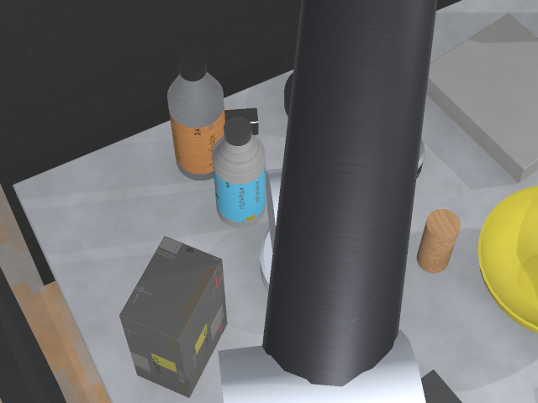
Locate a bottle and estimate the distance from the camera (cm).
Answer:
(195, 117), 115.2 cm

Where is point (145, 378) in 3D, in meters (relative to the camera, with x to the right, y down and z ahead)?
(-0.136, 0.195, 1.137)

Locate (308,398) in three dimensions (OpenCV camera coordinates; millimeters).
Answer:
(23, 115, 601)

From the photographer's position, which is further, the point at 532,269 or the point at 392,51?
the point at 532,269

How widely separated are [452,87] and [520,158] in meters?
0.128

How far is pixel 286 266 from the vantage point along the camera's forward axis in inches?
24.40

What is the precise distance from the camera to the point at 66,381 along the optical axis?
1831 millimetres

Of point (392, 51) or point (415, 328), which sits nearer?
point (392, 51)

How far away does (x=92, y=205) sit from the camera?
1250mm

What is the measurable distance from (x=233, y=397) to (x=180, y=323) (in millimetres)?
399

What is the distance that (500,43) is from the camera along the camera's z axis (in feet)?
4.381

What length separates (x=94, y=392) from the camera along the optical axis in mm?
1821

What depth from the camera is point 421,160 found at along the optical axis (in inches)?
49.02

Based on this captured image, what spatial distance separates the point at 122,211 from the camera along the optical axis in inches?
49.04

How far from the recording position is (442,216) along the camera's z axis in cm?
114.6

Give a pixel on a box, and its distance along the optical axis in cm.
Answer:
[493, 92], 129.6 cm

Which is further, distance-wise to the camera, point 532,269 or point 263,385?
point 532,269

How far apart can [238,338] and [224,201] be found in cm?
15.9

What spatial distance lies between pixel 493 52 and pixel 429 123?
0.128 meters
